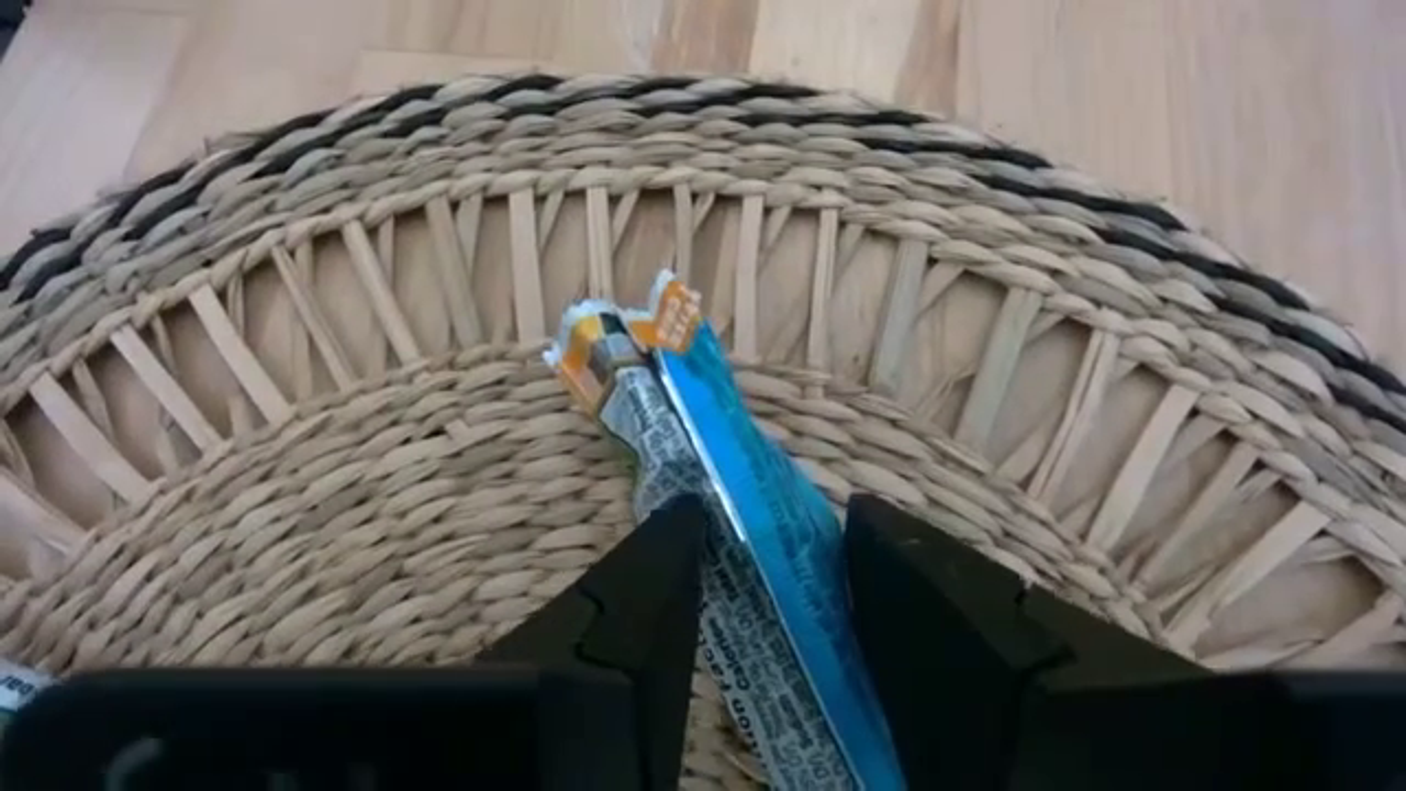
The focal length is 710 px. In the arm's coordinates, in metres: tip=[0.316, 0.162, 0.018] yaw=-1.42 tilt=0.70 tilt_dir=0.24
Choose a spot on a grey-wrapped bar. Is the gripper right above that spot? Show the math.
Grey-wrapped bar: pixel (655, 466)
Where the gripper would land: (775, 521)
Error right in the picture ≈ -0.018 m
Error up in the picture ≈ 0.008 m
Picture right, in the arm's axes = (cos(yaw), sin(yaw)) = (cos(-1.42), sin(-1.42)) = (0.150, -0.989)
Picture up, in the arm's axes = (-sin(yaw), cos(yaw)) = (0.989, 0.150)
Move = error right × picture right + error up × picture up = -0.018 × (0.150, -0.989) + 0.008 × (0.989, 0.150) = (0.005, 0.019) m
New position = tip + move = (0.316, 0.162) + (0.005, 0.019) = (0.321, 0.181) m
Distance to move = √(0.005² + 0.019²) = 0.01965 m
Lined up (within 0.02 m)? 0.01965 < 0.02, so yes
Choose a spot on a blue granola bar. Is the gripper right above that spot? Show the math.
Blue granola bar: pixel (737, 449)
Where the gripper would land: (775, 521)
Error right in the picture ≈ -0.006 m
Error up in the picture ≈ 0.010 m
Picture right, in the arm's axes = (cos(yaw), sin(yaw)) = (cos(-1.42), sin(-1.42)) = (0.150, -0.989)
Picture up, in the arm's axes = (-sin(yaw), cos(yaw)) = (0.989, 0.150)
Move = error right × picture right + error up × picture up = -0.006 × (0.150, -0.989) + 0.010 × (0.989, 0.150) = (0.009, 0.007) m
New position = tip + move = (0.316, 0.162) + (0.009, 0.007) = (0.325, 0.169) m
Distance to move = √(0.009² + 0.007²) = 0.011 m
Lined up (within 0.02 m)? 0.011 < 0.02, so yes
